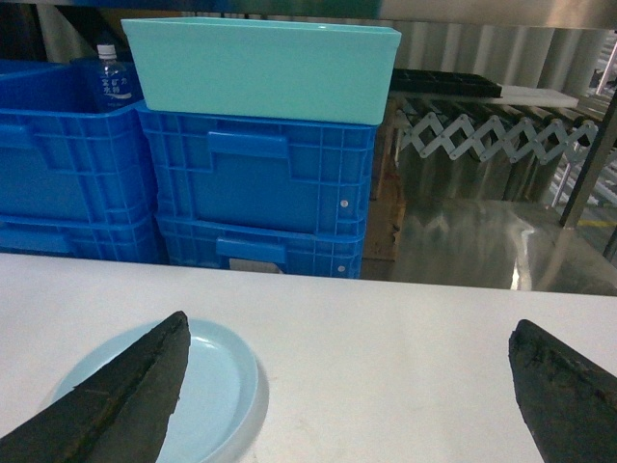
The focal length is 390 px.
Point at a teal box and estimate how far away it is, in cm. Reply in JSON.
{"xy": [254, 68], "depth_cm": 44.6}
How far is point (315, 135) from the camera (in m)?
0.483
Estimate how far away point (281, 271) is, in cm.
59.3
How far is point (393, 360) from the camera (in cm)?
42.8
